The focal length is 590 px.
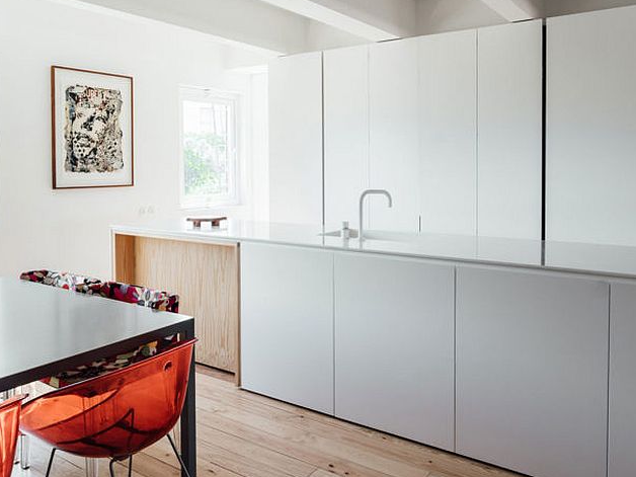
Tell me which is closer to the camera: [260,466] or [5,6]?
[260,466]

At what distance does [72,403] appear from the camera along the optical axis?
1709 millimetres

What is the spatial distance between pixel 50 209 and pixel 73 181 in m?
0.29

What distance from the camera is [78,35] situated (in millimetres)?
4558

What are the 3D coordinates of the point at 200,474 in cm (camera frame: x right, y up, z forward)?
(-49, -98, 246)

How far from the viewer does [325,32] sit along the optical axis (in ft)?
18.0

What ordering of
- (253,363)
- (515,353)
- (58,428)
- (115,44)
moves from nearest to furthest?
1. (58,428)
2. (515,353)
3. (253,363)
4. (115,44)

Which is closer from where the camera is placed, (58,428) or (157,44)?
(58,428)

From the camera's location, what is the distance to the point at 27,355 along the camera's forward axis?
1596 millimetres

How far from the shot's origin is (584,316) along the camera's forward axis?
2271 millimetres

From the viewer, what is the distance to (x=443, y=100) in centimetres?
437

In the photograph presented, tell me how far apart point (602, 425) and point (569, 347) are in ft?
1.00

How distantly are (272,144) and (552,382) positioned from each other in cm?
351

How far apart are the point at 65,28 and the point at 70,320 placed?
334 cm

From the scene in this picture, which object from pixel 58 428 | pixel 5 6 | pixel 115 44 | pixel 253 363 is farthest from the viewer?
pixel 115 44

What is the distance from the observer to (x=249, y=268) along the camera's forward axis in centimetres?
325

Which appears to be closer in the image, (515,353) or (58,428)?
(58,428)

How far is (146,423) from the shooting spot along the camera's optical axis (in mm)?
1738

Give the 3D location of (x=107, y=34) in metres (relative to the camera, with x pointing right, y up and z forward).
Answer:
(-1.77, 1.71, 4.80)

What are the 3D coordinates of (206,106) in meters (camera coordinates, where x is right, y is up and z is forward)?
(-1.19, 1.39, 6.09)

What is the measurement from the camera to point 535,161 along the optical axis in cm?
406

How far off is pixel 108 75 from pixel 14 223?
1479 millimetres

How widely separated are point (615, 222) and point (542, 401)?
6.11ft
